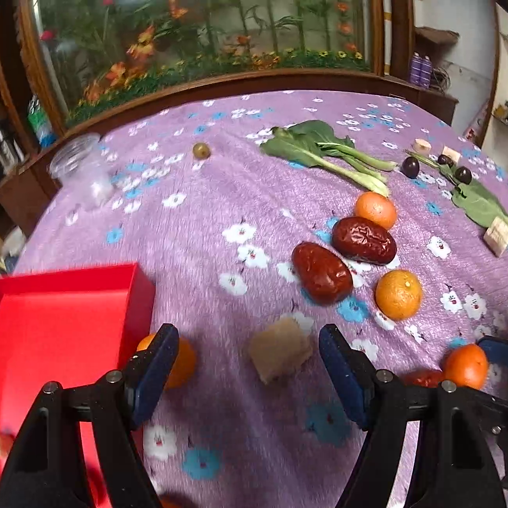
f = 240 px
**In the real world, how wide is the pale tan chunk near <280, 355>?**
Approximately 3.1 cm

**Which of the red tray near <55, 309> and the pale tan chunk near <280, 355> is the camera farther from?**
The red tray

